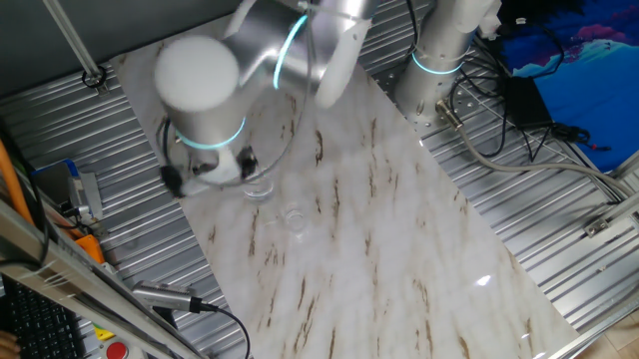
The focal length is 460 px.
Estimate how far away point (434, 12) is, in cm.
96.6
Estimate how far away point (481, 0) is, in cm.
89.6
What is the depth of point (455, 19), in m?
0.93
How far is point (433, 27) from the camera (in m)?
0.98
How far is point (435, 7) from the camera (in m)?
0.96
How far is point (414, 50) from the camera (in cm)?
108.2
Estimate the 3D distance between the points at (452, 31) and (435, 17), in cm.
4.6
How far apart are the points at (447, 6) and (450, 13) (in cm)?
1.6
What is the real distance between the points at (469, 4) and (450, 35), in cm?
9.7
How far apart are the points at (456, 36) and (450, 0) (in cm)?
9.9
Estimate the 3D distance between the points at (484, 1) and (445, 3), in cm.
7.4
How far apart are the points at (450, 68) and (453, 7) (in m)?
0.19
